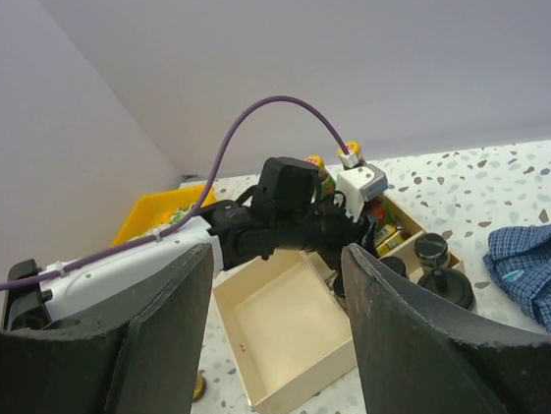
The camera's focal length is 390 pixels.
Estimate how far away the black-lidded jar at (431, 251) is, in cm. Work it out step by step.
True size: about 3.8 cm
Opposite edges: (416, 255), (447, 247)
Size in the image = sqrt((447 - 416)^2 + (255 - 247)^2) = 32 px
Distance from the camera = focal length * true size / size in the image = 390 * 3.8 / 32 = 46.3 cm
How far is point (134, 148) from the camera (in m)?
1.007
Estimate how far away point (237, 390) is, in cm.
59.9
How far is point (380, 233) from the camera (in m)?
0.596
